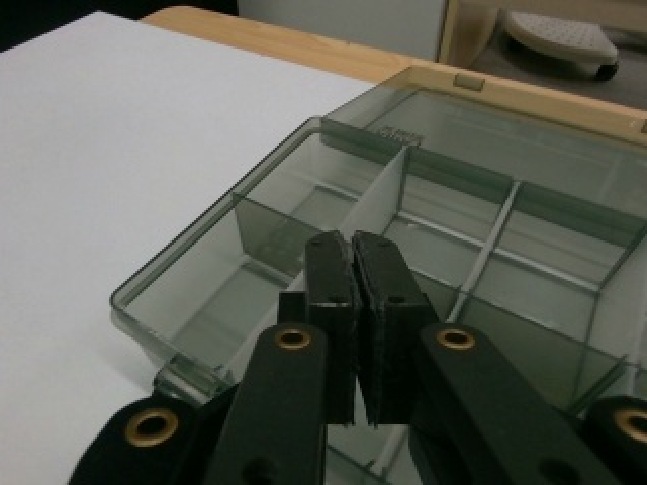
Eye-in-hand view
The camera's distance to the point at (89, 192) is greater than its distance to the box near (215, 251) by 61 mm.
From the box near (215, 251) to the point at (89, 192) it is 110 mm.
The point at (619, 53) is farther from the camera than the point at (354, 441) by 1438 mm.
Between the point at (13, 124) and the point at (102, 247), the one closer to the camera is the point at (102, 247).
